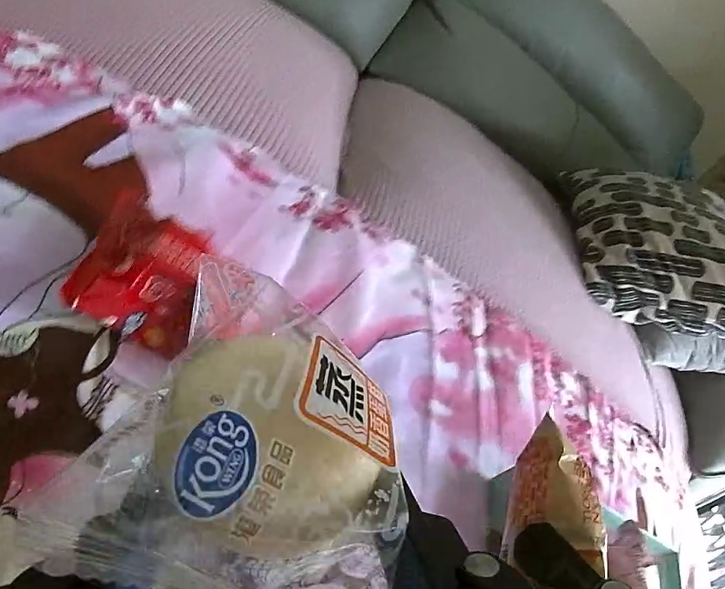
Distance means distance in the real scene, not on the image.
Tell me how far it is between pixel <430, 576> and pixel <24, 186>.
235 millimeters
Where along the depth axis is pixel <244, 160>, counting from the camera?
327 millimeters
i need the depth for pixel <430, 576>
76 millimeters
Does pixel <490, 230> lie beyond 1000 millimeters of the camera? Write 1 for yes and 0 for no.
0
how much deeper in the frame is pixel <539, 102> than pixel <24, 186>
706 millimeters
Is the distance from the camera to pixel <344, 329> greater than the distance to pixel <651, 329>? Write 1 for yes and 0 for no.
0
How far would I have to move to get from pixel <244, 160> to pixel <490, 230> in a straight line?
317 millimeters
